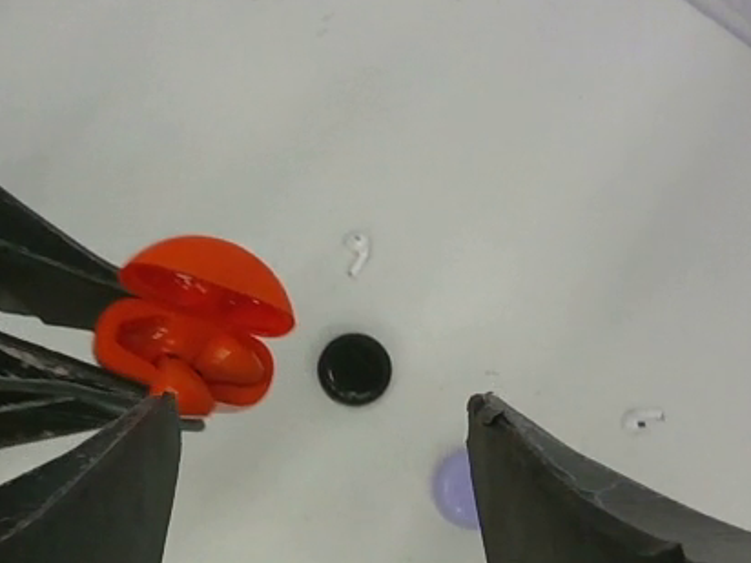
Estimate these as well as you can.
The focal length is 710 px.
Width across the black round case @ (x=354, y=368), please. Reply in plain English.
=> The real-world width of the black round case @ (x=354, y=368) is close to 1.9 in.
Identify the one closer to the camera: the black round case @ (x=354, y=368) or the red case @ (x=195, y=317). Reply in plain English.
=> Checking the black round case @ (x=354, y=368) against the red case @ (x=195, y=317), the one with less depth is the red case.
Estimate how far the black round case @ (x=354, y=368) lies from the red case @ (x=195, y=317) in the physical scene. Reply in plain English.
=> Going straight from the red case @ (x=195, y=317) to the black round case @ (x=354, y=368) covers 11.1 in.
